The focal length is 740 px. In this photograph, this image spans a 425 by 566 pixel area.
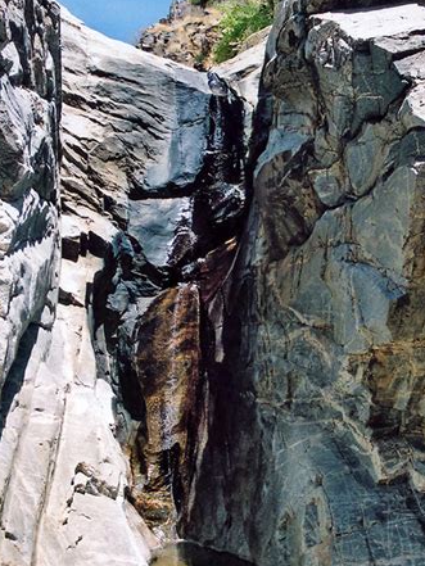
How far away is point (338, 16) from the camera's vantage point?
1277 centimetres

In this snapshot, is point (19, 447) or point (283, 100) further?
point (283, 100)

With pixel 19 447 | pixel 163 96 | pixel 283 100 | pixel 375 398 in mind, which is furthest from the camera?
pixel 163 96

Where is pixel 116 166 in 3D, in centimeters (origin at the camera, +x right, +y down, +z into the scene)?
(-228, -277, 1725)

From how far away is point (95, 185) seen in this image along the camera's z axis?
659 inches

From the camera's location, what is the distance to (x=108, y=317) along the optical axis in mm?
15625

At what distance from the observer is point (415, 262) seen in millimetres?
10603

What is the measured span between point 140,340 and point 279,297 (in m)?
3.64

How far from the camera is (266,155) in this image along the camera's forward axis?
1437cm

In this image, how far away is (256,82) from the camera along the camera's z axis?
20.1m

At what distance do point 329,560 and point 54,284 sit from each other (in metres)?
6.45

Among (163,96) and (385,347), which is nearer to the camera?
(385,347)

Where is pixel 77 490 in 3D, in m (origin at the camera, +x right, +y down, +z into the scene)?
(-1.90, 2.92, 10.41)

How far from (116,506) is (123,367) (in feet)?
16.0

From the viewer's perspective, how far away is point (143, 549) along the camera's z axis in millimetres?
12027

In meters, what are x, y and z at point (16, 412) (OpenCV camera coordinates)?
(-2.63, 1.74, 9.84)

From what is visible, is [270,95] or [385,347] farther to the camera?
[270,95]

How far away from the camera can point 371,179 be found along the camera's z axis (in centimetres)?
1149

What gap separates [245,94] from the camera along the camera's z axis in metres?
19.9

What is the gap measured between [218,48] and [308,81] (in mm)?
19910

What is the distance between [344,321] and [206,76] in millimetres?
10404

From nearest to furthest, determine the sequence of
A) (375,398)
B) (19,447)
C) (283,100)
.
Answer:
1. (19,447)
2. (375,398)
3. (283,100)

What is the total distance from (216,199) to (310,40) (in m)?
5.50
